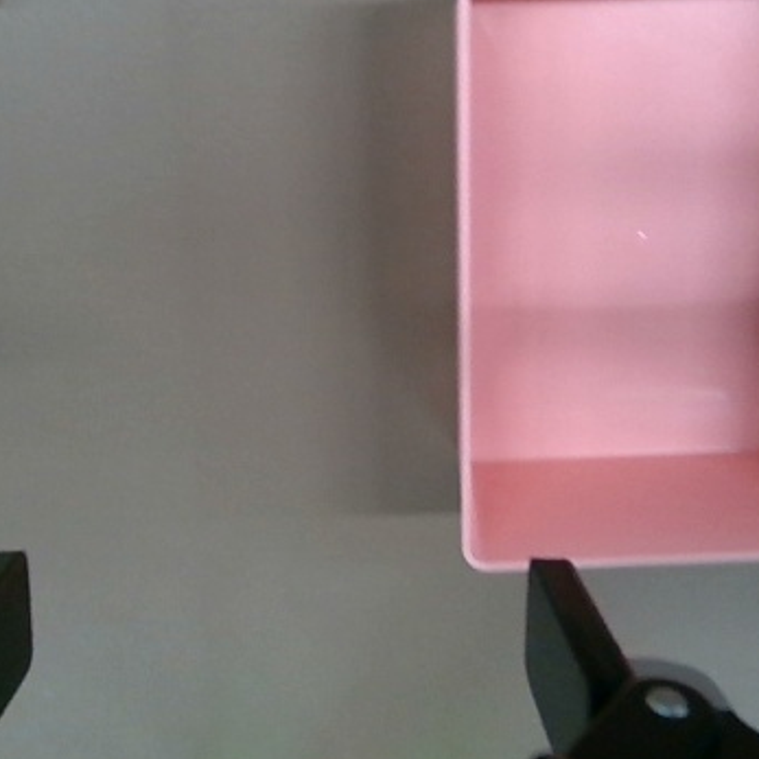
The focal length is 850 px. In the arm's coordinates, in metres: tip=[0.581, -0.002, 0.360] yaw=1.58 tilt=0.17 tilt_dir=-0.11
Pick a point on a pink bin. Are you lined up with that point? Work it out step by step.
Pink bin: pixel (714, 147)
Going straight down, the gripper lands at: (329, 198)
Offset right in the picture ≈ 0.227 m
Offset up in the picture ≈ 0.030 m
Picture right, in the arm's axes = (cos(yaw), sin(yaw)) = (cos(1.58), sin(1.58)) = (-0.009, 1.000)
Picture up, in the arm's axes = (-sin(yaw), cos(yaw)) = (-1.000, -0.009)
Move = offset right * picture right + offset up * picture up = 0.227 * (-0.009, 1.000) + 0.030 * (-1.000, -0.009) = (-0.032, 0.227) m
New position = tip + move = (0.581, -0.002) + (-0.032, 0.227) = (0.549, 0.225) m
Length of the move = sqrt((-0.032)^2 + 0.227^2) = 0.229 m
Lined up (within 0.02 m)? 0.229 >= 0.02, so no
